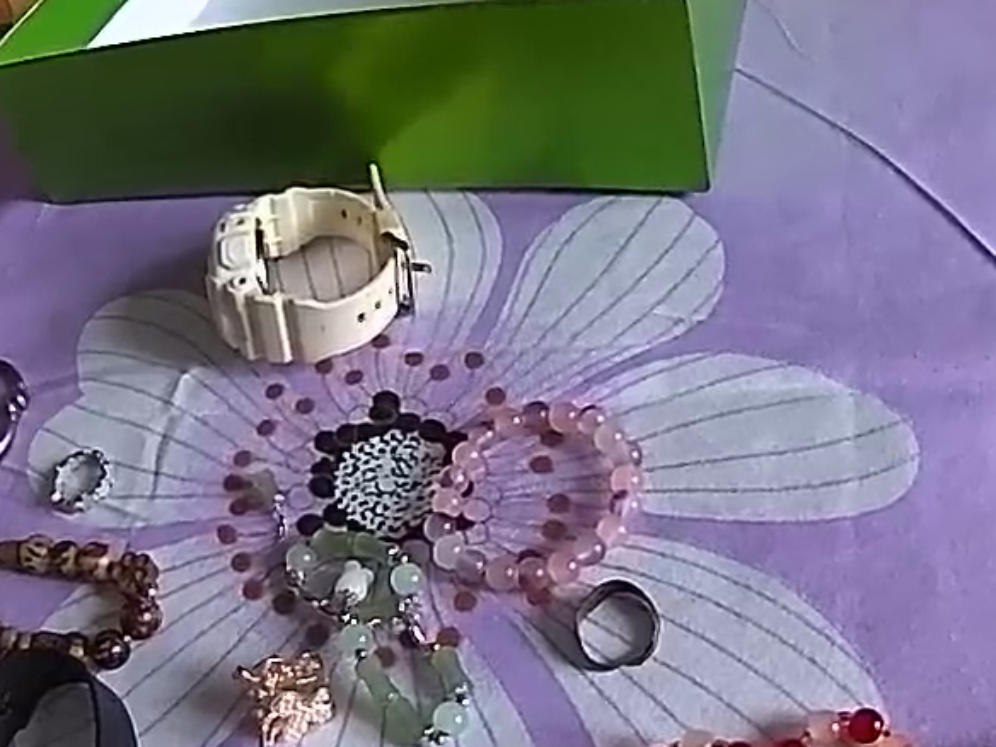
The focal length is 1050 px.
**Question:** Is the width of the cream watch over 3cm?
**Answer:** Yep

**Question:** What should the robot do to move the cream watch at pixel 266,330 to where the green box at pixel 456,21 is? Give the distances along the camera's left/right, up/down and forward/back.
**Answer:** 5.5cm right; 9.1cm up; 1.0cm back

